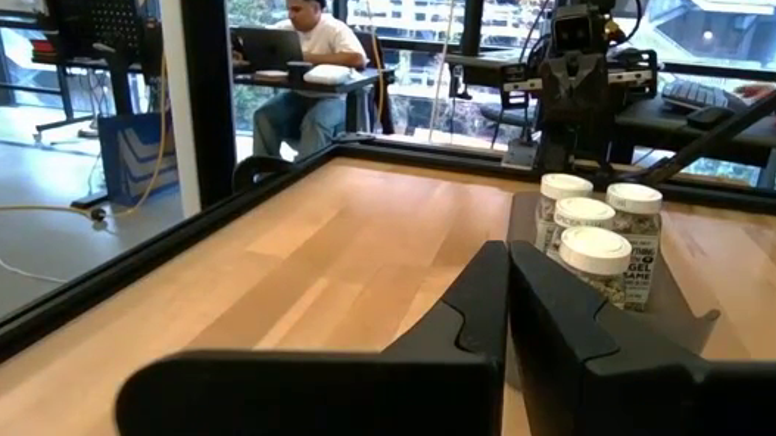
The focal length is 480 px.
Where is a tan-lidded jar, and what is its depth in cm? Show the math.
Pixel: (594, 249)
Endpoints: (565, 230), (624, 275)
Size in pixels = √((624 − 565)² + (275 − 230)²) = 74 px
Real size ≈ 4.5 cm
Depth = focal length × real size ÷ size in pixels = 480 × 4.5 ÷ 74 = 29.2 cm
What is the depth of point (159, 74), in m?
2.171
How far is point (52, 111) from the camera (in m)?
3.750
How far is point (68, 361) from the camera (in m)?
0.326
